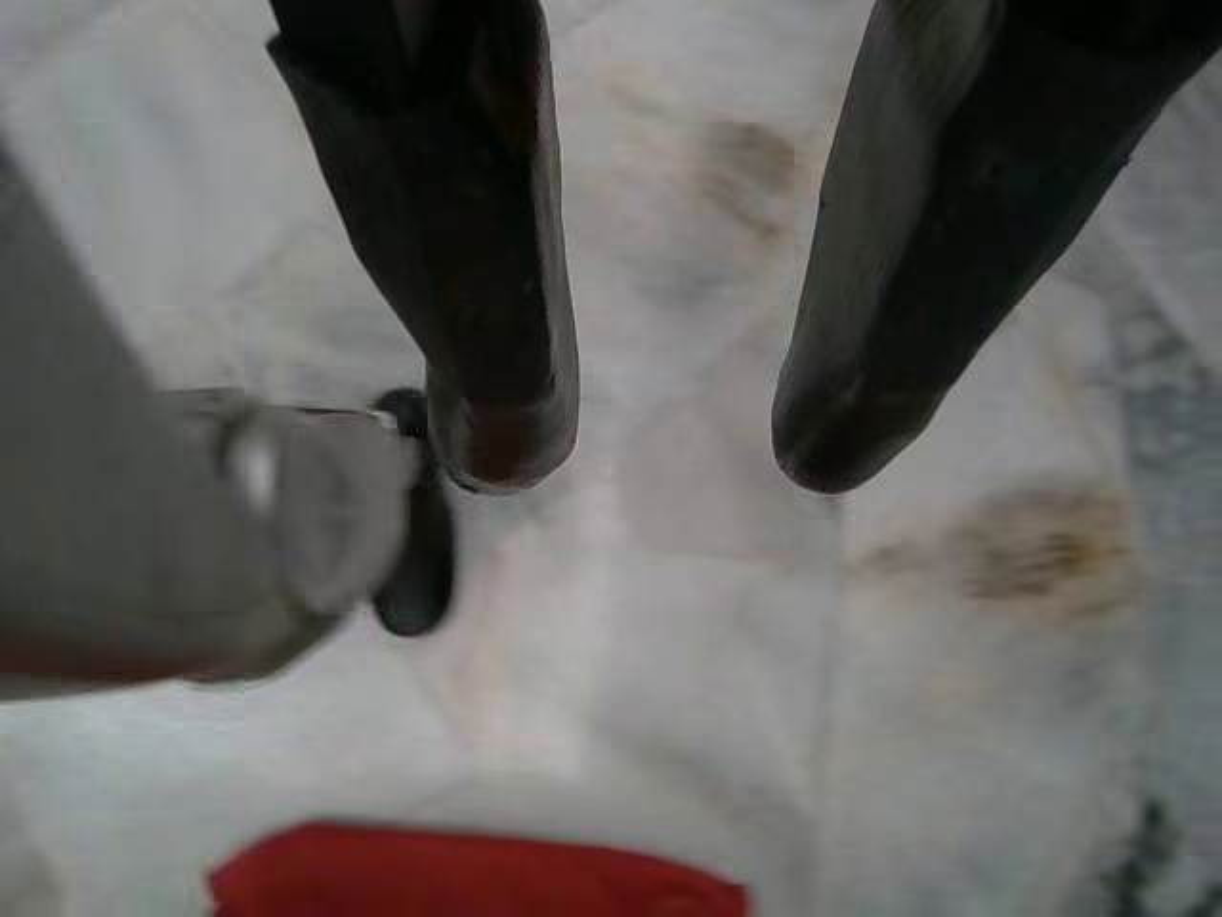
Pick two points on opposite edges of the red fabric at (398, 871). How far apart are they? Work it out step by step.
True size ≈ 35.7 cm
Endpoints: (214, 871), (699, 871)
Size in the image = 699 − 214 = 485 px
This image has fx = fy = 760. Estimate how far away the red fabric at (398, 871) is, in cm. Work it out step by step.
Depth = focal length × true size ÷ size in the image = 760 × 35.7 ÷ 485 = 55.9 cm
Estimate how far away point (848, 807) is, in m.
0.59
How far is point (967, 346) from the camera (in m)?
0.07
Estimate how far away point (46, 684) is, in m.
0.18
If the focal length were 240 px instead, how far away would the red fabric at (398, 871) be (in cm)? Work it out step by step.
Depth = focal length × true size ÷ size in the image = 240 × 35.7 ÷ 485 = 17.7 cm
